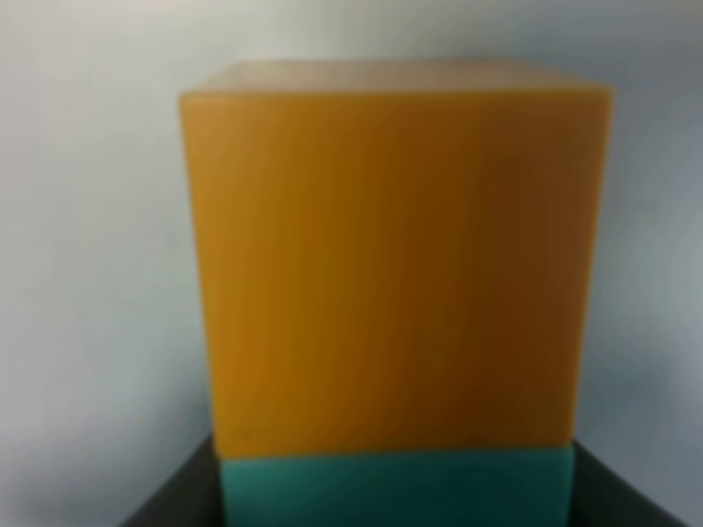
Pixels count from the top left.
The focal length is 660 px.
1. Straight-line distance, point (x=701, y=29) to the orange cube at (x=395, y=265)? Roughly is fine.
65 millimetres
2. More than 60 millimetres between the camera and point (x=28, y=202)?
Yes
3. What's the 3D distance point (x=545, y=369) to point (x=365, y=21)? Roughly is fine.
55 millimetres
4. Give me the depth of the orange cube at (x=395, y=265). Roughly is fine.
75 millimetres
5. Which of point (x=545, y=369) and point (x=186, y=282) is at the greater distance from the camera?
Point (x=186, y=282)
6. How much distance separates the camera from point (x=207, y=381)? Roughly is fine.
117 millimetres
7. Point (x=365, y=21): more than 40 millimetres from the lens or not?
Yes
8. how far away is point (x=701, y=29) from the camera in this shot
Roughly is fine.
100 millimetres
